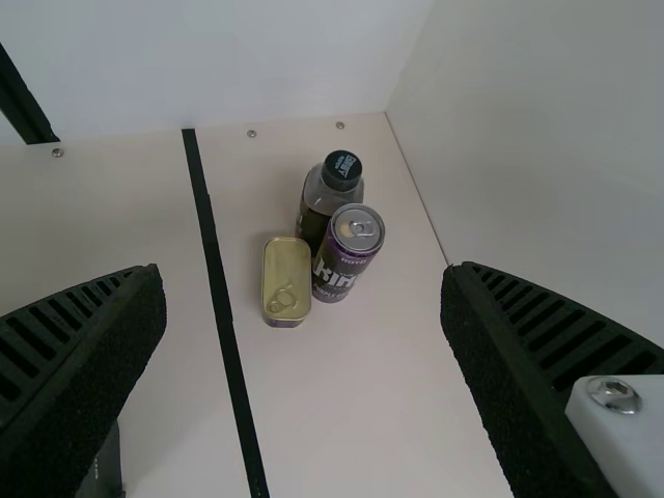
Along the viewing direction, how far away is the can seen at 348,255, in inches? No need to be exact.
16 in or so.
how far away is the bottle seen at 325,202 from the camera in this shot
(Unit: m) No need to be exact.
Roughly 0.43 m.
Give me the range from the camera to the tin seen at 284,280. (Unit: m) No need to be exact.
About 0.47 m.
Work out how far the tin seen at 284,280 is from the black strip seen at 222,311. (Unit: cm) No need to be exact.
Roughly 9 cm.
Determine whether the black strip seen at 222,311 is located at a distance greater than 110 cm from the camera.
Nope.
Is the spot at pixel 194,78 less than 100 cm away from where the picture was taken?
Yep.
